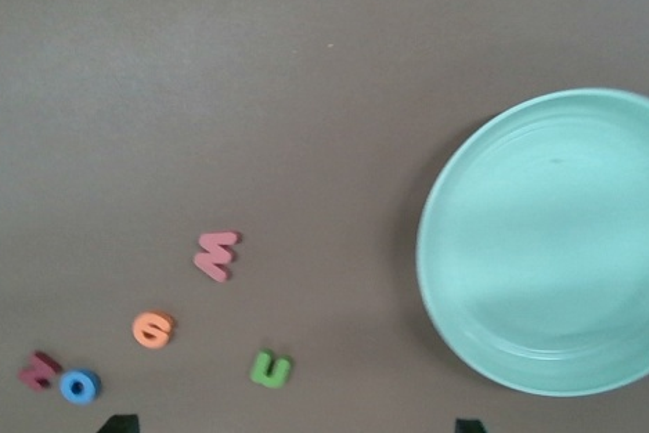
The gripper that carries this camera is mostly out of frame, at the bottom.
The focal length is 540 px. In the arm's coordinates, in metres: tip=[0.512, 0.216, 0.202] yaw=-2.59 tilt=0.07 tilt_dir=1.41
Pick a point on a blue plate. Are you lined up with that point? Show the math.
Blue plate: pixel (577, 240)
Going straight down, the gripper lands at: (332, 271)
Offset right in the image ≈ 0.164 m
Offset up in the image ≈ 0.022 m
Image right, in the arm's axes = (cos(yaw), sin(yaw)) = (cos(-2.59), sin(-2.59)) = (-0.852, -0.524)
Image up, in the arm's axes = (-sin(yaw), cos(yaw)) = (0.524, -0.852)
Move = offset right × image right + offset up × image up = 0.164 × (-0.852, -0.524) + 0.022 × (0.524, -0.852) = (-0.128, -0.105) m
Goal = tip + move = (0.512, 0.216) + (-0.128, -0.105) = (0.384, 0.111) m
Distance to move = √((-0.128)² + (-0.105)²) = 0.166 m
Lined up (within 0.02 m)? 0.166 ≥ 0.02, so no
